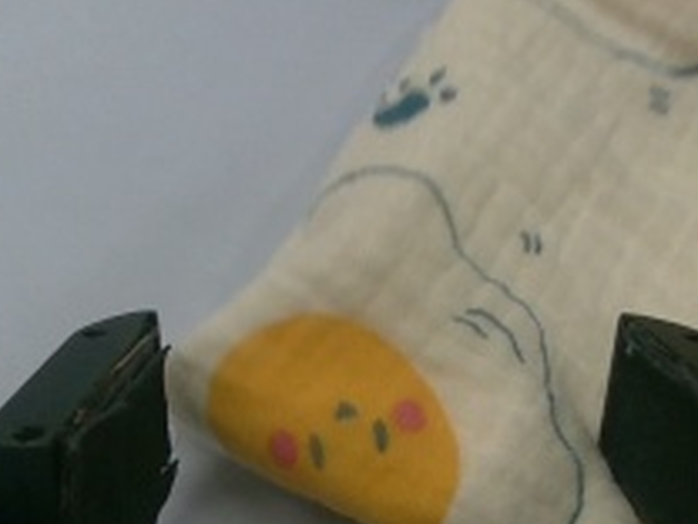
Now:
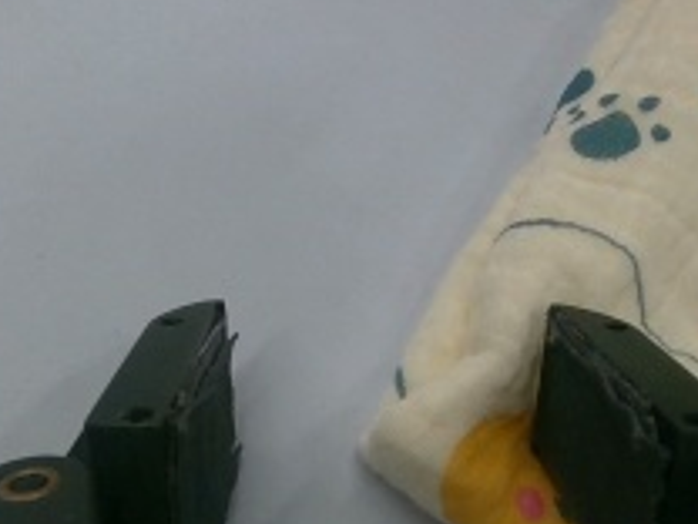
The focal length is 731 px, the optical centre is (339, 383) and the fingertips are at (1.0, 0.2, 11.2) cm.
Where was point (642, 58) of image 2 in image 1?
[440, 39]
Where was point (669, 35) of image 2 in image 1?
[461, 17]
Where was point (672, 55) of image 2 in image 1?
[464, 33]
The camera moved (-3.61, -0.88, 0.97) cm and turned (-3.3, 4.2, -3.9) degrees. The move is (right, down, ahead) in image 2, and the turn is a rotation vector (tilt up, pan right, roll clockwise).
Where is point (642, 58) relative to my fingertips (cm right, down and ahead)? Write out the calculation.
In image 1: (440, 39)
Lens distortion: small
With the camera's turn undone = (440, 39) rotated by (3.3, -4.2, 3.9) degrees = (413, -5)
Parallax in x = 413 - 642 = -229 px
Pixels from centre = 413 - 339 = 74 px
Depth = (focal length * move right - pixels from centre * move ahead) / parallax = (731 * (-3.61) - 74 * 0.97) / (-229) = (-2638.91 - 71.78) / (-229) = -2710.69 / (-229) = 11.8 cm
Right of the camera = (x - centre x) * depth / focal length = (642 - 339) * 11.8 / 731 = 4.9 cm
Down from the camera = (y - centre y) * depth / focal length = (58 - 383) * 11.8 / 731 = -5.2 cm
From the fingertips = (right, down, depth) - fingertips = (4.9, -5.2, 11.8) - (1.0, 0.2, 11.2) = (3.9, -5.4, 0.6) cm
Between the fingers? no
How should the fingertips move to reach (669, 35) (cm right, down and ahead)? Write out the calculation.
In image 1: (461, 17)
Lens distortion: small
With the camera's turn undone = (461, 17) rotated by (3.3, -4.2, 3.9) degrees = (436, -25)
Parallax in x = 436 - 669 = -233 px
Pixels from centre = 436 - 339 = 97 px
Depth = (focal length * move right - pixels from centre * move ahead) / parallax = (731 * (-3.61) - 97 * 0.97) / (-233) = (-2638.91 - 94.09) / (-233) = -2733 / (-233) = 11.7 cm
Right of the camera = (x - centre x) * depth / focal length = (669 - 339) * 11.7 / 731 = 5.3 cm
Down from the camera = (y - centre y) * depth / focal length = (35 - 383) * 11.7 / 731 = -5.6 cm
From the fingertips = (right, down, depth) - fingertips = (5.3, -5.6, 11.7) - (1.0, 0.2, 11.2) = (4.3, -5.8, 0.5) cm
Between the fingers? no
